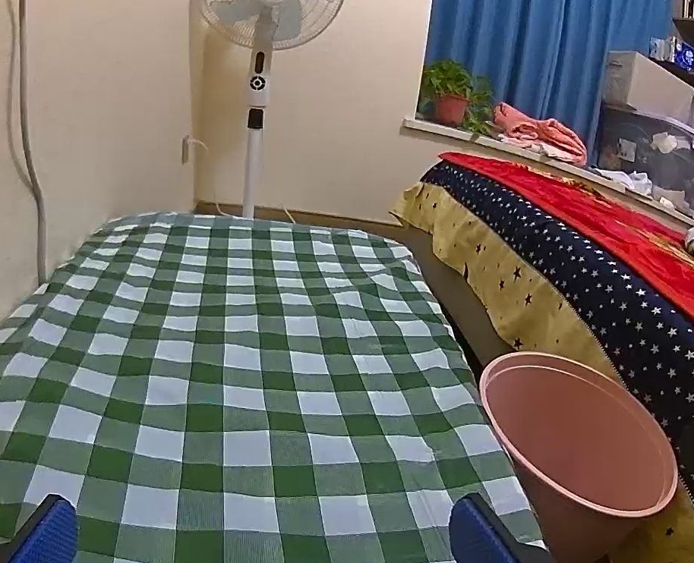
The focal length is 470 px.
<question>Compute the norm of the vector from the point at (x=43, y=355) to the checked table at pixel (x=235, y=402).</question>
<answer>My estimate is 166 mm.</answer>
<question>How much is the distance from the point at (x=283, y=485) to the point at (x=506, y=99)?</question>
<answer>~2486 mm</answer>
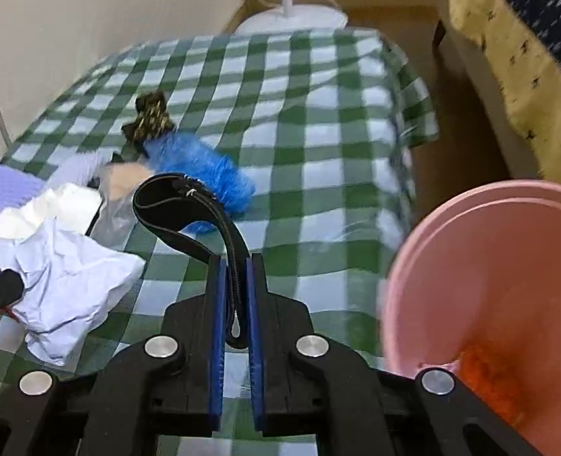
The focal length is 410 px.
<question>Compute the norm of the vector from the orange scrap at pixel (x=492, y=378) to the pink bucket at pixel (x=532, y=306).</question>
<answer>My estimate is 114 mm.</answer>
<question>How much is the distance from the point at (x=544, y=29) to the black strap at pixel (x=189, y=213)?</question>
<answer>~495 mm</answer>
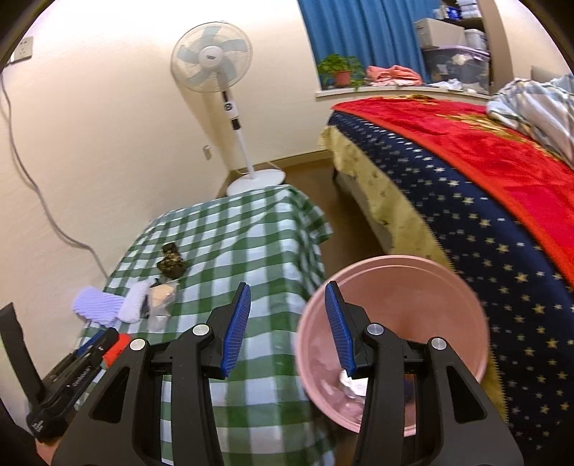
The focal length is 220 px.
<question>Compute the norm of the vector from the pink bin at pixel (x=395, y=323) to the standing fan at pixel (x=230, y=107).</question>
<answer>My estimate is 1272 mm.</answer>
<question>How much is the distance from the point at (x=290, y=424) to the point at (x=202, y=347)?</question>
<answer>~169 mm</answer>
